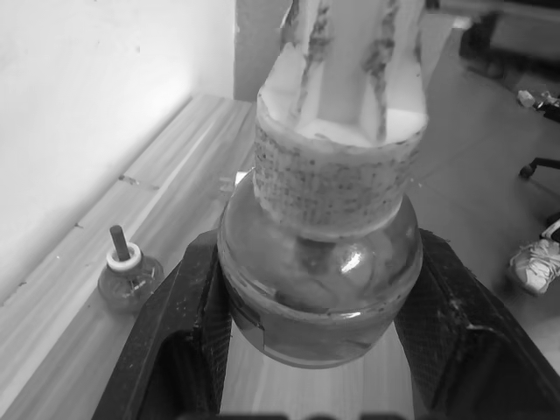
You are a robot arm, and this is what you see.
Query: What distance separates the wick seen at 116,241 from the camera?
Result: 8.9 inches or so.
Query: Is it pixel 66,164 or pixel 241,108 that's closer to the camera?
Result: Pixel 66,164 is nearer.
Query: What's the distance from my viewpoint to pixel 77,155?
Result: 12.1 inches.
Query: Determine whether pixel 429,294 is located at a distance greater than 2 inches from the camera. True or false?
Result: True
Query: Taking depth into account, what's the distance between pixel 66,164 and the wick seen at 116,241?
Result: My estimate is 4.7 inches.
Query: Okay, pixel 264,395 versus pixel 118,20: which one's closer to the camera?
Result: Pixel 264,395 is closest.
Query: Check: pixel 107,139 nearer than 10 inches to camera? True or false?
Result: False
